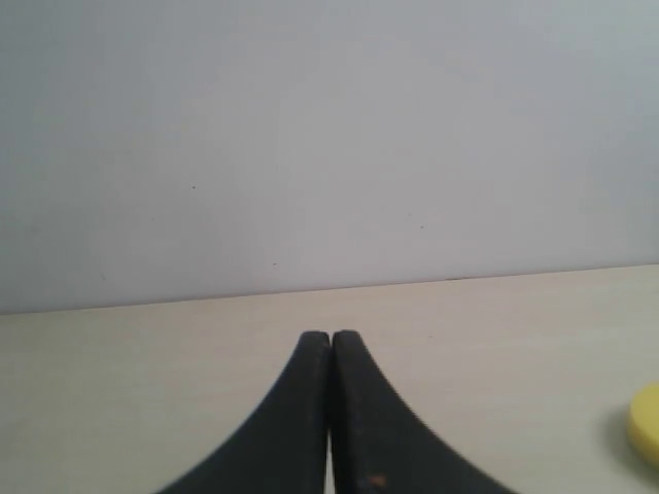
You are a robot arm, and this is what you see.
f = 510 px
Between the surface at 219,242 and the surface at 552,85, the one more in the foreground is the surface at 552,85.
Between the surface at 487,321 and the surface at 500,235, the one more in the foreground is the surface at 487,321.
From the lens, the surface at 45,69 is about six hundred thirty-eight millimetres away.
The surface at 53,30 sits six hundred twenty millimetres from the camera.
